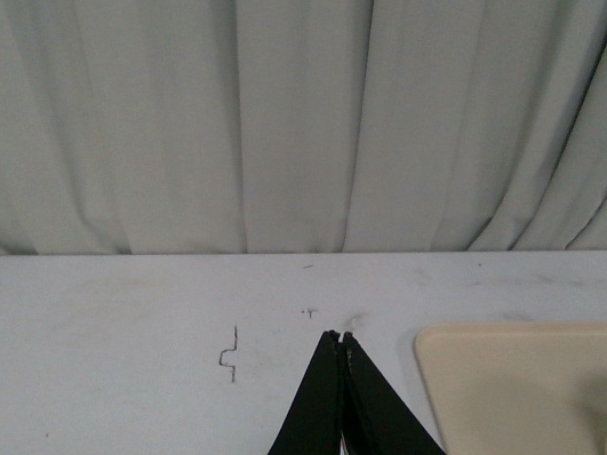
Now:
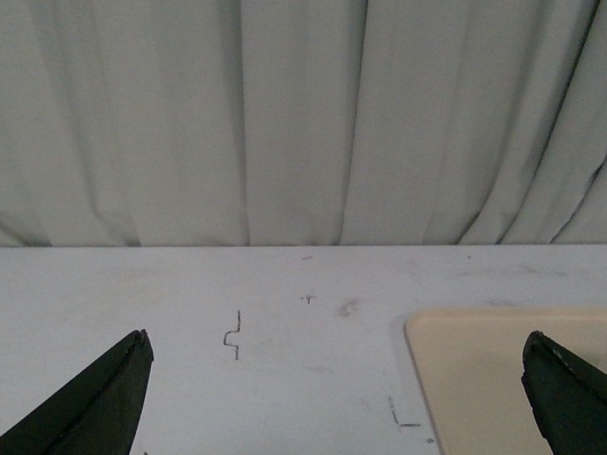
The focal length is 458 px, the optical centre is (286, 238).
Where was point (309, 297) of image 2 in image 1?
[310, 311]
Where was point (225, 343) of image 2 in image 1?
[221, 363]
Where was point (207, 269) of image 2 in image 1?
[202, 279]
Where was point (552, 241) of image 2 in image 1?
[567, 247]
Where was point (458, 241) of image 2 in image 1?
[469, 248]
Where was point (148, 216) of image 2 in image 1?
[138, 223]
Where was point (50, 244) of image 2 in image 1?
[36, 252]
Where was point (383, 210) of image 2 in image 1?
[389, 216]
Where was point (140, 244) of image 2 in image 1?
[130, 251]
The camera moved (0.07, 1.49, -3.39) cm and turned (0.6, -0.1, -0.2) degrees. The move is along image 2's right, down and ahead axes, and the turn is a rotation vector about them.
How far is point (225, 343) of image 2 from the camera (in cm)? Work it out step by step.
Same point in image 1: (221, 363)
Lens distortion: small
With the camera's turn undone = (221, 363) rotated by (-0.6, 0.1, 0.2) degrees = (221, 368)
Shift in y = 368 - 343 = 25 px
Pixels from centre = 368 - 238 = 130 px
Depth = (focal length * move down - pixels from centre * move ahead) / shift = (458 * 1.49 - 130 * (-3.39)) / 25 = (682.42 - (-440.7)) / 25 = 1123.12 / 25 = 44.9 cm
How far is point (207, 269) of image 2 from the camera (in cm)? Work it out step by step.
Same point in image 1: (202, 279)
Lens distortion: small
With the camera's turn undone = (202, 279) rotated by (-0.6, 0.1, 0.2) degrees = (203, 284)
Shift in y = 284 - 269 = 15 px
Pixels from centre = 284 - 238 = 46 px
Depth = (focal length * move down - pixels from centre * move ahead) / shift = (458 * 1.49 - 46 * (-3.39)) / 15 = (682.42 - (-155.94)) / 15 = 838.36 / 15 = 55.9 cm
